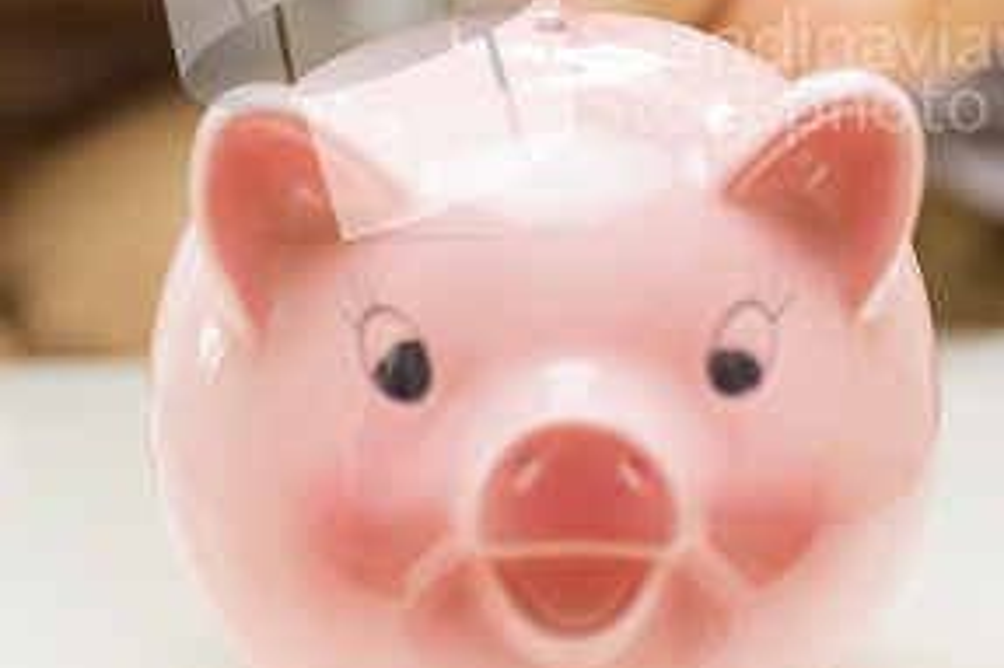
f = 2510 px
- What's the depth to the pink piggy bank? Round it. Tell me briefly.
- I'd say 49 centimetres.
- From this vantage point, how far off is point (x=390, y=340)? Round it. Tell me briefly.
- Around 50 centimetres.
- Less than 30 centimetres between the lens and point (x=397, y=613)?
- No.
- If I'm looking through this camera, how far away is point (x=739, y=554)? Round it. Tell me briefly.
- The camera is 50 centimetres from point (x=739, y=554).
